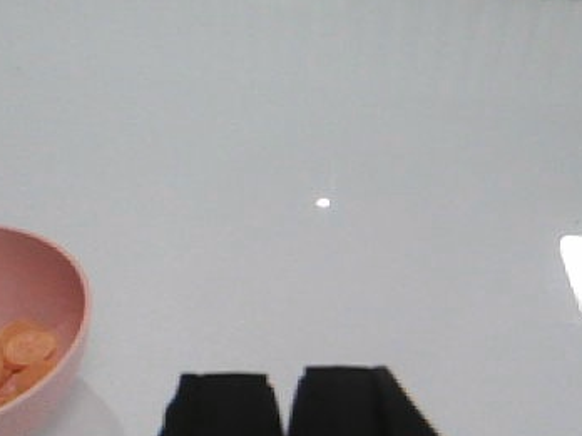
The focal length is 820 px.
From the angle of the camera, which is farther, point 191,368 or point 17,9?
point 17,9

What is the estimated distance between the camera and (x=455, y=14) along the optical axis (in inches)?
31.89

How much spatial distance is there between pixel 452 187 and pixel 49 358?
11.71 inches

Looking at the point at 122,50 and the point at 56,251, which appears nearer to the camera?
the point at 56,251

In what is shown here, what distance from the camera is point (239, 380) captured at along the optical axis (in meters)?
0.11

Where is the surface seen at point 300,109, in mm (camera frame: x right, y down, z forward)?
(7, -85, 644)

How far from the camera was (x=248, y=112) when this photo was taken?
63.7 cm

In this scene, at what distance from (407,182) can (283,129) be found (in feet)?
0.35

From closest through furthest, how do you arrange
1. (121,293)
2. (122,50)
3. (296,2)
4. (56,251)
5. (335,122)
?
(56,251) → (121,293) → (335,122) → (122,50) → (296,2)

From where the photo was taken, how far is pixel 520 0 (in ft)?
2.77

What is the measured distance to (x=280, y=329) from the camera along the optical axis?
17.67 inches

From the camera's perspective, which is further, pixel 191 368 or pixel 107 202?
pixel 107 202

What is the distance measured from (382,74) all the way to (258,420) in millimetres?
626

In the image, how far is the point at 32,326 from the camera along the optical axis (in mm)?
418

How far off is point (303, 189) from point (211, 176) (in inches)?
2.52

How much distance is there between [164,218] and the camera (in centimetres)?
52.2

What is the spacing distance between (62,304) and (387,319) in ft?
0.58

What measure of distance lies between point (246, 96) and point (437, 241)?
21.7 cm

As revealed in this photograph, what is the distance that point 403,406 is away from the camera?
10.1 cm

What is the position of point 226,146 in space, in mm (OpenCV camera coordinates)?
(-47, -52, 596)

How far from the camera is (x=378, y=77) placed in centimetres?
69.5

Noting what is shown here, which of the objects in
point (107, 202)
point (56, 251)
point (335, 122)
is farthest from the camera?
point (335, 122)

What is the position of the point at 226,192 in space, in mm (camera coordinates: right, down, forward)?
(-43, -17, 550)
